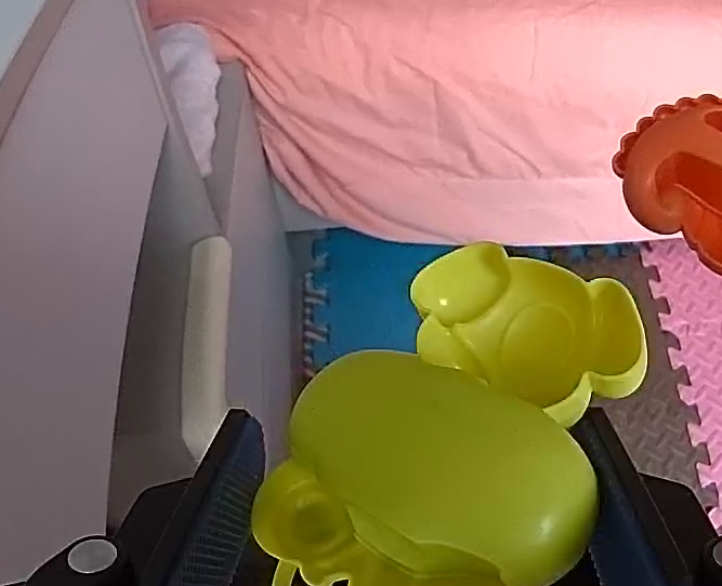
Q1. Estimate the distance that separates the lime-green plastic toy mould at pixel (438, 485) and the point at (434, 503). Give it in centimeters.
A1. 0.3 cm

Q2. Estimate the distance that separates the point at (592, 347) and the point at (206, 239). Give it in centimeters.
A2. 51.2 cm

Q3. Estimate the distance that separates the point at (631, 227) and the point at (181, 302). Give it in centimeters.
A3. 72.8 cm

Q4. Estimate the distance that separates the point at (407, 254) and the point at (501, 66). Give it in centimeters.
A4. 40.4 cm

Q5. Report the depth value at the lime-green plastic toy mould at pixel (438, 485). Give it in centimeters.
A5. 9.2 cm

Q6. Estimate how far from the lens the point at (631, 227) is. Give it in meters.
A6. 0.985 m

